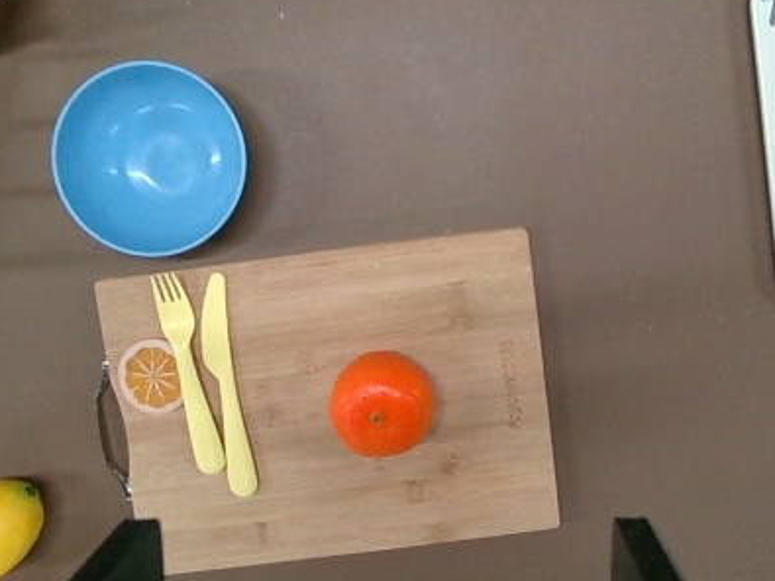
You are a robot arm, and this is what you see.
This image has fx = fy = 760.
Relative to the cutting board at (446, 299), the gripper is on the left.
Vertical direction in the photo, the orange at (381, 395) to the cutting board at (446, 299): up.
In image terms, to be aligned with the gripper, the orange at (381, 395) must travel to the right.
